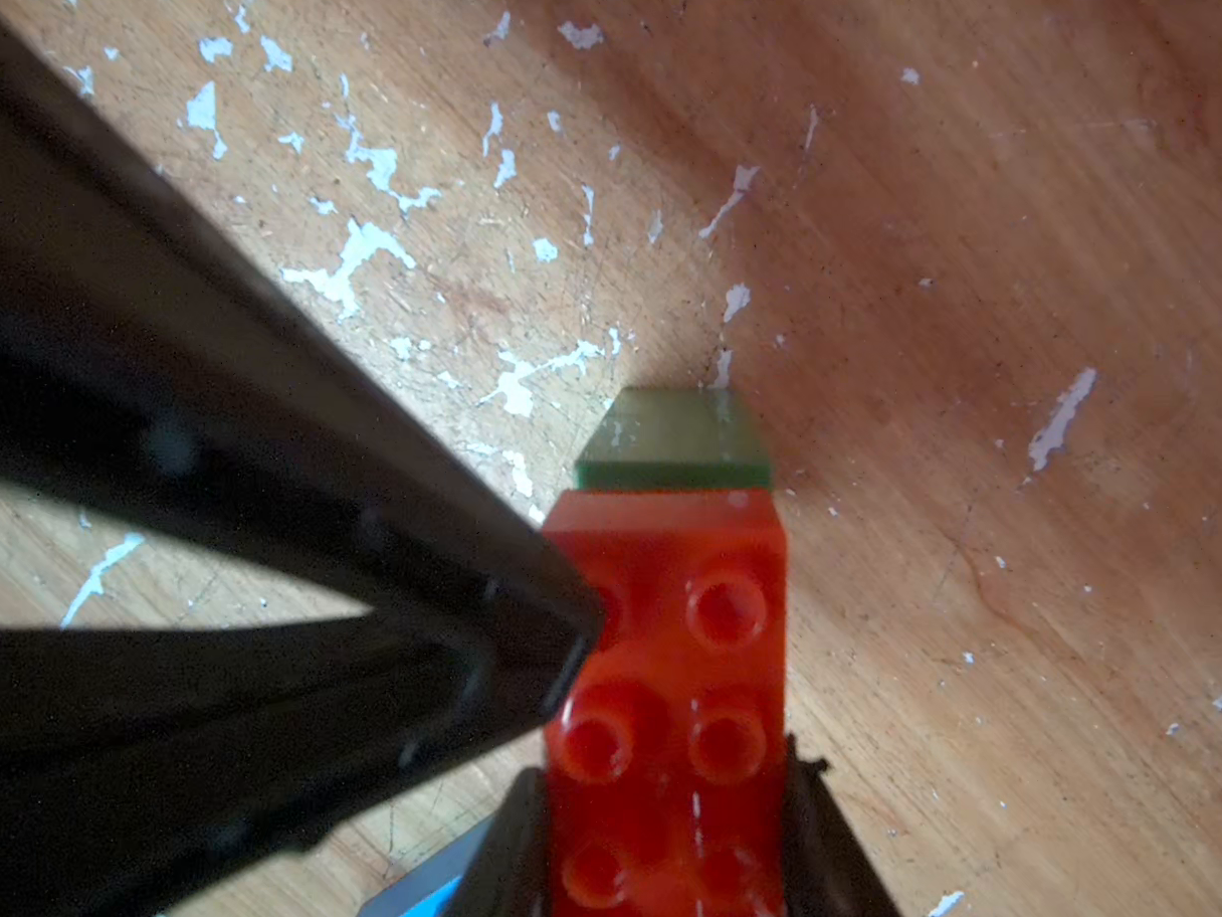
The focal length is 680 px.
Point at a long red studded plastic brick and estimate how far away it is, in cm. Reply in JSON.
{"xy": [663, 739], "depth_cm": 8.3}
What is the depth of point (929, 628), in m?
0.187
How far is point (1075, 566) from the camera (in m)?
0.183
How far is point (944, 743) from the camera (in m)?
0.192
